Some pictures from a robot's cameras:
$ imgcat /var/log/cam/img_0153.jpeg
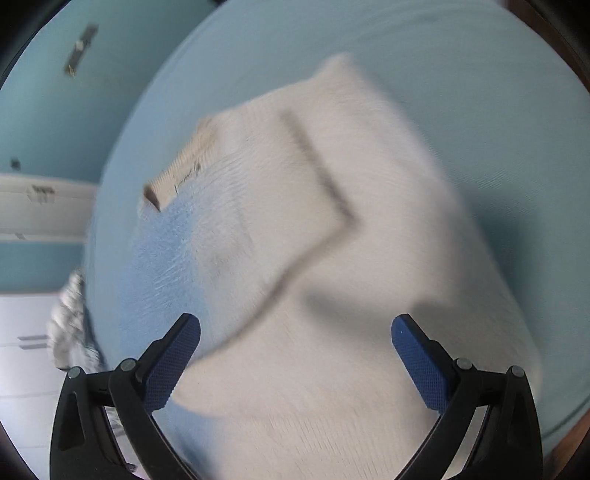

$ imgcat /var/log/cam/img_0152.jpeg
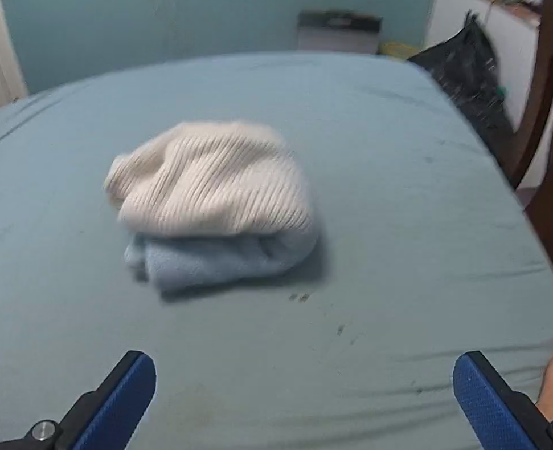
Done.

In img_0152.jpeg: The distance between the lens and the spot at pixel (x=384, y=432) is 13 in.
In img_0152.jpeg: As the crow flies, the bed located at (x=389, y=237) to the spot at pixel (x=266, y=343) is 10 in.
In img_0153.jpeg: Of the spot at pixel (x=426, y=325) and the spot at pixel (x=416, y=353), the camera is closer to the spot at pixel (x=416, y=353).
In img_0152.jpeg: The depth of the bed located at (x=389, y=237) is 20 in.
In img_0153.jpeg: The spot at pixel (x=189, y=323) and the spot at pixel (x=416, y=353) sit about 4 in from each other.
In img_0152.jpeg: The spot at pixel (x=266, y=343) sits 15 in from the camera.
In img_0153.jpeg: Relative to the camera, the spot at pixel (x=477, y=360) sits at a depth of 3 in.
